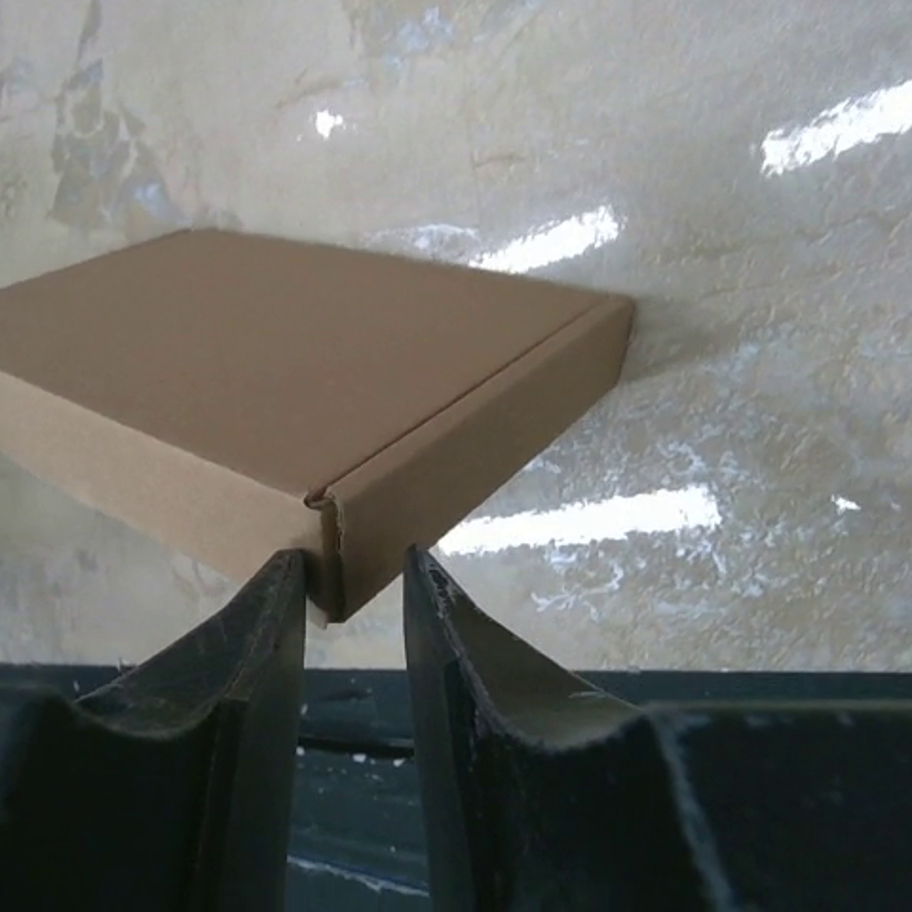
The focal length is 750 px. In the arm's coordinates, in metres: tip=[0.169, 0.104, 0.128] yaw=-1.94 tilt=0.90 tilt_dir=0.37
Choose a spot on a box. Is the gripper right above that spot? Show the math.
Box: at (251, 398)
Going straight down, the gripper lands at: (353, 557)
Gap right in the image ≈ -0.042 m
Gap up in the image ≈ 0.026 m
Image right, in the arm's axes = (cos(yaw), sin(yaw)) = (cos(-1.94), sin(-1.94)) = (-0.361, -0.933)
Image up, in the arm's axes = (-sin(yaw), cos(yaw)) = (0.933, -0.361)
Move = gap right * image right + gap up * image up = -0.042 * (-0.361, -0.933) + 0.026 * (0.933, -0.361) = (0.039, 0.030) m
Goal = tip + move = (0.169, 0.104) + (0.039, 0.030) = (0.208, 0.134) m
Distance to move = sqrt(0.039^2 + 0.030^2) = 0.049 m
Lined up (within 0.02 m)? 0.049 >= 0.02, so no
